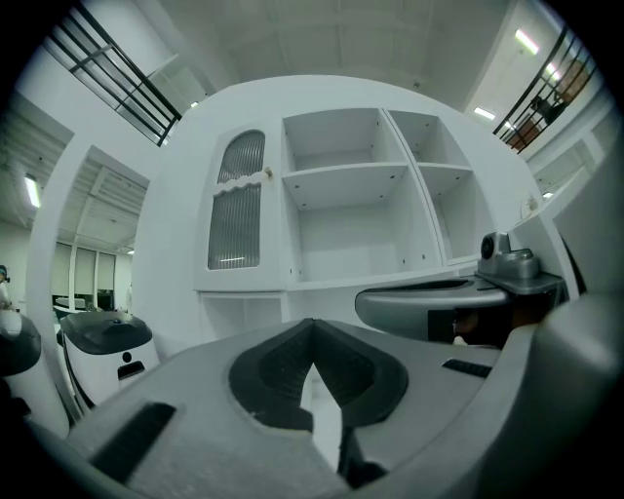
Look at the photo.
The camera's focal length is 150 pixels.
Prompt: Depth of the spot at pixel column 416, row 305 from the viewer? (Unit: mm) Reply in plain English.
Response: Maybe 71 millimetres.

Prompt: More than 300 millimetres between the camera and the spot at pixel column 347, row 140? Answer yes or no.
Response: Yes

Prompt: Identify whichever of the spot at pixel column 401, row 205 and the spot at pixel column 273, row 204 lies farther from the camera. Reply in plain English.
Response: The spot at pixel column 401, row 205 is the more distant one.

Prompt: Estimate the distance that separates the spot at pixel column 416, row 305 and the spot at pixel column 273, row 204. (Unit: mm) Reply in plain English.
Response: Approximately 380 millimetres.

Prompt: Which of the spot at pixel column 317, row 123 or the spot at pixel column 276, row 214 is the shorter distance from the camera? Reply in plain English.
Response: Closer: the spot at pixel column 276, row 214

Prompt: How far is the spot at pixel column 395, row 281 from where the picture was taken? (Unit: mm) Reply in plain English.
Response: Maybe 324 millimetres.

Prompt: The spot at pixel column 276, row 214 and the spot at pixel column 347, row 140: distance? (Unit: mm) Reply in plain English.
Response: Best guess: 548 millimetres.

